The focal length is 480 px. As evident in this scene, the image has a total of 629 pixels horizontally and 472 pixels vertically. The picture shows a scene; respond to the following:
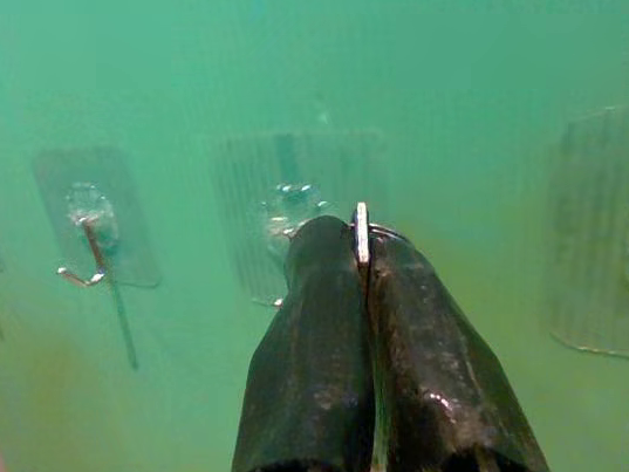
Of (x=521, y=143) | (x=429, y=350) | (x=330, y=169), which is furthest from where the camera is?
(x=330, y=169)

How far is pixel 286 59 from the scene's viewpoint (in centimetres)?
12.4

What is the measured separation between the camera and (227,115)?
14.0cm

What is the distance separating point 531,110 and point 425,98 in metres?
0.024

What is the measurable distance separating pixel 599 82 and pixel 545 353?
6.9cm

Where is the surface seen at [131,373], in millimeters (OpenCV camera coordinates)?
(-88, 66, 230)

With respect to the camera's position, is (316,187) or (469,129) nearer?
(469,129)

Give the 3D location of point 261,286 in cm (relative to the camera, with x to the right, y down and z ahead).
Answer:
(-1.8, 1.7, 16.4)

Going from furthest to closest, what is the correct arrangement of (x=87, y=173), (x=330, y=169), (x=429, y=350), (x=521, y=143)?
1. (x=87, y=173)
2. (x=330, y=169)
3. (x=521, y=143)
4. (x=429, y=350)

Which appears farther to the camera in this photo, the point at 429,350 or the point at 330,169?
the point at 330,169

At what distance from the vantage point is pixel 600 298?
0.372 ft

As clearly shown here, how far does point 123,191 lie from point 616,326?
0.164 m

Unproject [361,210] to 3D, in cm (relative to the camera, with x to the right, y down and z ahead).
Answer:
(1.2, -0.6, 11.9)

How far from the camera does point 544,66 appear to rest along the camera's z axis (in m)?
0.098

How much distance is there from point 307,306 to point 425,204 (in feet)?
0.203

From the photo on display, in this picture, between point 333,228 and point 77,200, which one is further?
point 77,200

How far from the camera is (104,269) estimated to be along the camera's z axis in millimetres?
205

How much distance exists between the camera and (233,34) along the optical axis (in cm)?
12.8

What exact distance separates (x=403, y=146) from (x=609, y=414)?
88 mm

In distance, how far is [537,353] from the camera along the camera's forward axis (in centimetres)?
12.5

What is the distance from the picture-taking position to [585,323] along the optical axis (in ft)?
0.385

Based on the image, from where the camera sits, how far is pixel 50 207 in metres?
0.204

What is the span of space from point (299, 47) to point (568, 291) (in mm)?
92
